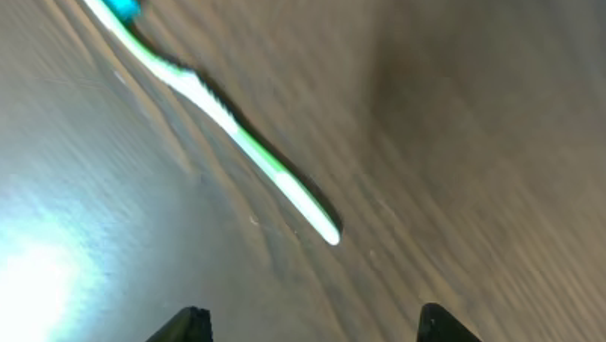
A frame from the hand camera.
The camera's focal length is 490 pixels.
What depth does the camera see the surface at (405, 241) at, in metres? Around 0.276 metres.
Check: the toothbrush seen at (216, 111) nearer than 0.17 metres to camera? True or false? False.
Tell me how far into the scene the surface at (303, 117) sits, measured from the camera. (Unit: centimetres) Around 26.1 centimetres.
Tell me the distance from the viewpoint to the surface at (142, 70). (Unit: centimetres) Around 24.8 centimetres.
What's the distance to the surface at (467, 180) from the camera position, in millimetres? Around 277 millimetres.
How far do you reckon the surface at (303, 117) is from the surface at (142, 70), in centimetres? Around 8.6 centimetres.
